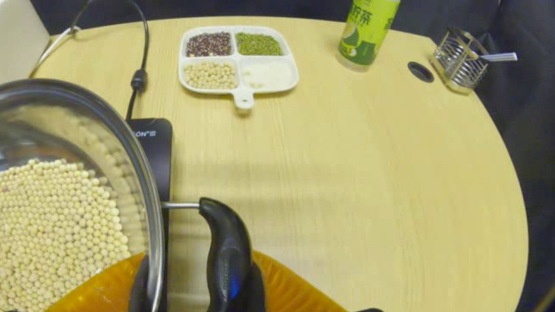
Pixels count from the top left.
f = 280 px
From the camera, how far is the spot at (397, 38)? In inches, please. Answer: Roughly 20.6 in from the viewpoint.
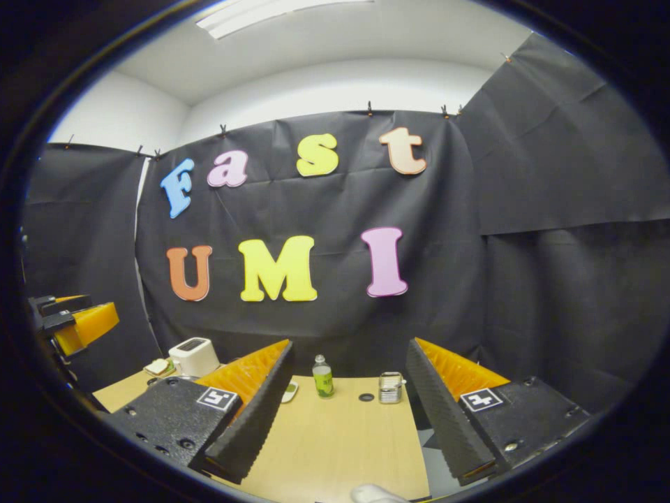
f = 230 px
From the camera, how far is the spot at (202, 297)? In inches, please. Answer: Roughly 36.2 in from the viewpoint.
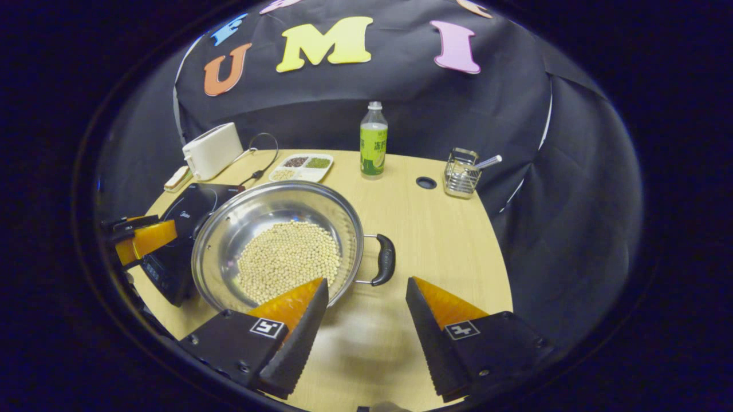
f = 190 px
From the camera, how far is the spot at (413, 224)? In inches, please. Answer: Roughly 14.1 in from the viewpoint.
